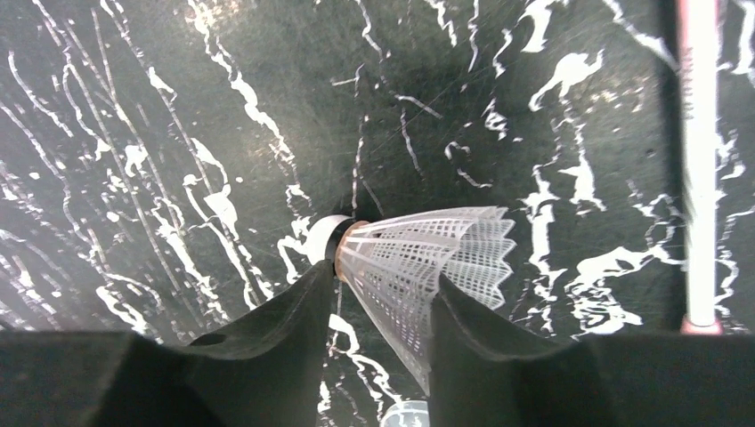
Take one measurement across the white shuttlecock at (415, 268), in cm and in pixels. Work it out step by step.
Physical size ≈ 6.1 cm
Opposite edges: (367, 312), (487, 206)
Apparent size = √((487 - 367)² + (312 - 206)²) = 160 px
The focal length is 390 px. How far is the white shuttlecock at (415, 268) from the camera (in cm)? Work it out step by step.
Distance = focal length · physical size / apparent size = 390 · 6.1 / 160 = 14.9 cm
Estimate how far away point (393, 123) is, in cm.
14.0
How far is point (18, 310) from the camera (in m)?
0.330
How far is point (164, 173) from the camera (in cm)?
18.6
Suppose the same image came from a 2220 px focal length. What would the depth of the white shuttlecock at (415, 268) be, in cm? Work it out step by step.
Distance = focal length · physical size / apparent size = 2220 · 6.1 / 160 = 84.6 cm
